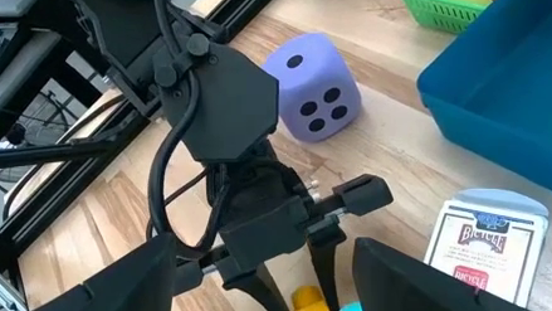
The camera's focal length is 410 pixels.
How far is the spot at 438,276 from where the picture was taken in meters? 0.083 m
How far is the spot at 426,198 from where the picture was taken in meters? 0.365 m
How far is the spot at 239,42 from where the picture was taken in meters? 0.625 m
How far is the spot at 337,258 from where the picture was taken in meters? 0.367 m
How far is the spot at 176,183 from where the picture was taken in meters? 0.515 m
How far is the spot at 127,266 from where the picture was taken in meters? 0.079 m
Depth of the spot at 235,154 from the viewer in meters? 0.227 m
